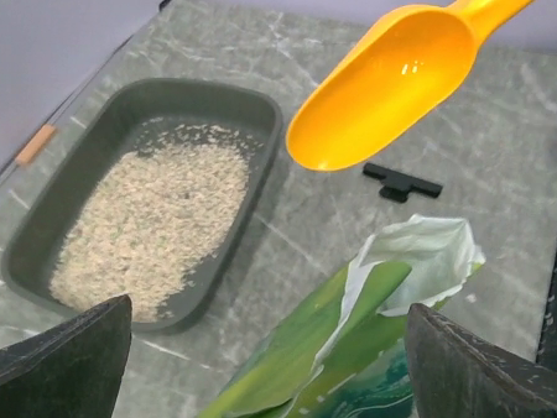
Query: How far off is the scoop located at (410, 61) from the hand's fingertips? A rough figure will do.
Result: 20 cm
Query: How far to go forward till I'm level with the green bag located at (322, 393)? A rough figure will do.
Result: 4 cm
Query: What's the lateral misalignment of the green bag relative to the jaws? A rough figure will do.
Result: Right by 3 cm
